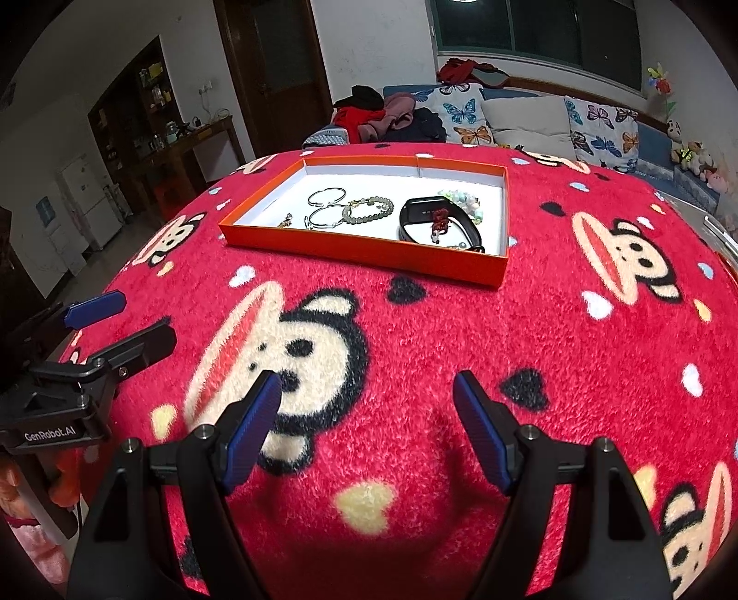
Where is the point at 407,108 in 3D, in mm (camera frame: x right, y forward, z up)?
(216, 1337, 1101)

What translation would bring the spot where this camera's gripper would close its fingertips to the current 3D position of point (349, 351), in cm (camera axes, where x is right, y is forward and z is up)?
(-1.5, 5.3, 0.3)

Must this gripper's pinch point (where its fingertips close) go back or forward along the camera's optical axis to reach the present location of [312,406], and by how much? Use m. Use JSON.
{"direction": "forward", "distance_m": 0.029}

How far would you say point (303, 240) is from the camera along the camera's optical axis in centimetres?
24.7

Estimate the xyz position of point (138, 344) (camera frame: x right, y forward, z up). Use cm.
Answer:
(-11.3, 10.3, -2.1)

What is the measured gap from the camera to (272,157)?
1.907 feet

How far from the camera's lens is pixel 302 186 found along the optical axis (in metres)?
0.38

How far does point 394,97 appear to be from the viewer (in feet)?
4.50

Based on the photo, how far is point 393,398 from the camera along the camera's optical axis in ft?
0.51

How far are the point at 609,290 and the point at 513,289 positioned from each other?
3.92 inches

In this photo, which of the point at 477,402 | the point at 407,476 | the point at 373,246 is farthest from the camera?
the point at 373,246

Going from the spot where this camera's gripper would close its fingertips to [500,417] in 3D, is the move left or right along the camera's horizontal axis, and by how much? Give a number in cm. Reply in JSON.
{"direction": "right", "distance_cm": 4.1}

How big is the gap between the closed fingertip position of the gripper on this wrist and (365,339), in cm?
5.9

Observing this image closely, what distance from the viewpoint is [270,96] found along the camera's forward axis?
74.01 inches

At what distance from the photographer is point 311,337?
0.641ft

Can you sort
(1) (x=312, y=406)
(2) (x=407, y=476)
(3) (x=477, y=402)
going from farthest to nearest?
(1) (x=312, y=406) > (2) (x=407, y=476) > (3) (x=477, y=402)

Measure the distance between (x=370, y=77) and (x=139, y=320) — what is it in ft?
6.88

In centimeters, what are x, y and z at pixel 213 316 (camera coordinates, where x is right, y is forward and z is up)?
(-14.0, 22.6, -1.4)

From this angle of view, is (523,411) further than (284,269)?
No

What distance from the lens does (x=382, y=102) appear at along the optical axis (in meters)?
1.33

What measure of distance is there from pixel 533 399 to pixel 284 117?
2.64 meters

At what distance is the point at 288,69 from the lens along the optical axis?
5.524 feet

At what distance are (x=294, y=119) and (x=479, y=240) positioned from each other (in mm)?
2458

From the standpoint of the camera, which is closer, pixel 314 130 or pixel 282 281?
pixel 282 281

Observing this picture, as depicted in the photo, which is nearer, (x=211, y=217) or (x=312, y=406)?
(x=312, y=406)

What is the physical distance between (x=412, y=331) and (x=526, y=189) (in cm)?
27.1

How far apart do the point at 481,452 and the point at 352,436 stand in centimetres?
8.2
